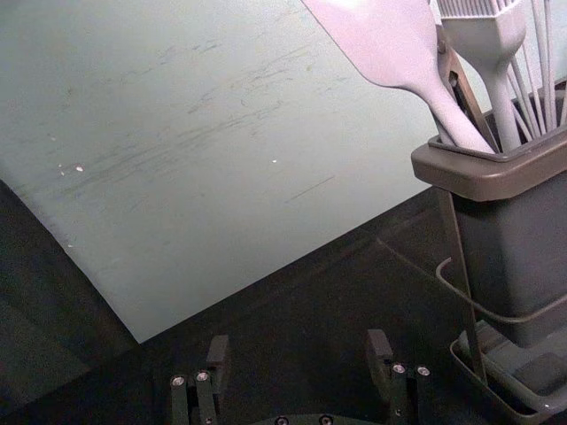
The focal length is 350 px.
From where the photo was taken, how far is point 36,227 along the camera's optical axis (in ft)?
1.810

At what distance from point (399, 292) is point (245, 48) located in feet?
1.632

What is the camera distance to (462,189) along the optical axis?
0.550 feet

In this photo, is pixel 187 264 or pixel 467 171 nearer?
pixel 467 171

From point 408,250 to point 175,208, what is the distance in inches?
17.39

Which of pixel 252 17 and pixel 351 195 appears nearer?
pixel 252 17

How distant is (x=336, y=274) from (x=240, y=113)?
387 mm

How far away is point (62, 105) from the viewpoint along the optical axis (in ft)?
1.817

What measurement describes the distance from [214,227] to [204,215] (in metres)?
0.032

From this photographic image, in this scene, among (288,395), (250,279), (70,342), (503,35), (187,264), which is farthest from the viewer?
(250,279)

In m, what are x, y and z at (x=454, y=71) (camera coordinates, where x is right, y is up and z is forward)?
(0.085, 0.068, 0.174)

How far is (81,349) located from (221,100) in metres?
0.494

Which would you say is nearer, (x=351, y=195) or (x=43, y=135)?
(x=43, y=135)

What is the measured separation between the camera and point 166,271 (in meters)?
0.686

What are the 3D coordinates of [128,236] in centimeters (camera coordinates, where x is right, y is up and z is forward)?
(-28.9, -5.5, 64.4)

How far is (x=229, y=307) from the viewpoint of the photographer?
0.400 meters

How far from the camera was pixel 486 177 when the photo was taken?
6.00 inches

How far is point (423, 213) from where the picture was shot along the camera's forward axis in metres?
0.425

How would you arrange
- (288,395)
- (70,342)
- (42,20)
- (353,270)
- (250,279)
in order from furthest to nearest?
(250,279)
(70,342)
(42,20)
(353,270)
(288,395)

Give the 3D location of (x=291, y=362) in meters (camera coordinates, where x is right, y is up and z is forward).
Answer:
(0.005, -0.141, 0.316)

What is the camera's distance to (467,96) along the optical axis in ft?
0.574

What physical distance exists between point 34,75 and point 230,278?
491mm

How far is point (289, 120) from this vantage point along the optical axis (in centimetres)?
68.5
